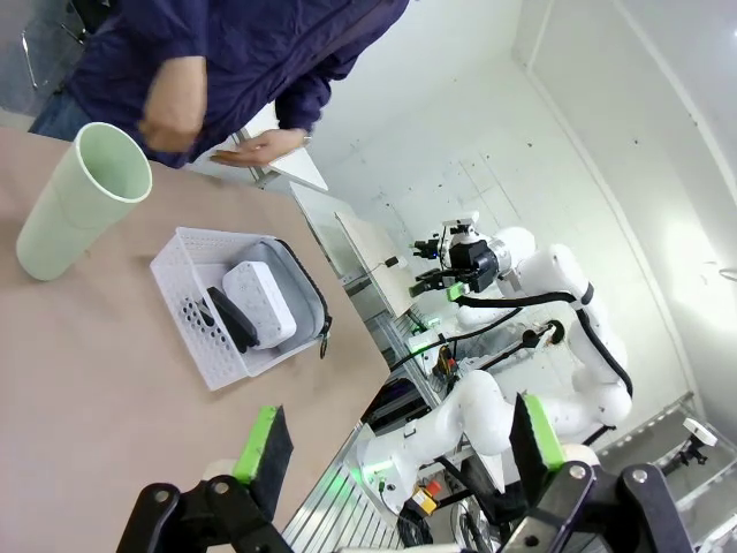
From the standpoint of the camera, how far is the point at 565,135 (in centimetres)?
280.5

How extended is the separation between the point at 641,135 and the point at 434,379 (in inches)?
72.71

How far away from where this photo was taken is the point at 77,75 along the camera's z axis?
47.4 centimetres

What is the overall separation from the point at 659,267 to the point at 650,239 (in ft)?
0.768

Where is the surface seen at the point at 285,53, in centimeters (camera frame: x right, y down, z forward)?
(-15.3, -40.5, 59.7)

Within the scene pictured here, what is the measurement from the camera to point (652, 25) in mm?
1309

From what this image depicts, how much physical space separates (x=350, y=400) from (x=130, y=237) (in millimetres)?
531

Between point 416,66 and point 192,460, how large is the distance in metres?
2.621

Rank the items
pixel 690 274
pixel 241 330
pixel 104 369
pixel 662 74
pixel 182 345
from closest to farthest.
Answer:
pixel 104 369 < pixel 182 345 < pixel 241 330 < pixel 662 74 < pixel 690 274

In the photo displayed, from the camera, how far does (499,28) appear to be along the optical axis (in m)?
2.359

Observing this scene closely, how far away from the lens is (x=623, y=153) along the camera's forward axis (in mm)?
2251

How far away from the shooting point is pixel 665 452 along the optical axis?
234.6 cm

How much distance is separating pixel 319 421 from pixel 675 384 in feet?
10.648

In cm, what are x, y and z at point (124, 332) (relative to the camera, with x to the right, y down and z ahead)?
(-28.6, 3.9, 41.2)

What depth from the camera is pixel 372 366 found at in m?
1.051

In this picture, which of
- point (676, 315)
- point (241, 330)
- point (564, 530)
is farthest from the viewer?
point (676, 315)

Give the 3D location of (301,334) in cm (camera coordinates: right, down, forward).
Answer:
(-12.3, 6.0, 66.5)

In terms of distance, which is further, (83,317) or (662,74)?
(662,74)

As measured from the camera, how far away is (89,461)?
29.1cm

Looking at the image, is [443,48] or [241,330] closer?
[241,330]

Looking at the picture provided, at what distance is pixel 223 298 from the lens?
598 millimetres

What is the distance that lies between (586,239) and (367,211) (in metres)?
1.666

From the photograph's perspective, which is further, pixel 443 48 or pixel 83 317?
pixel 443 48
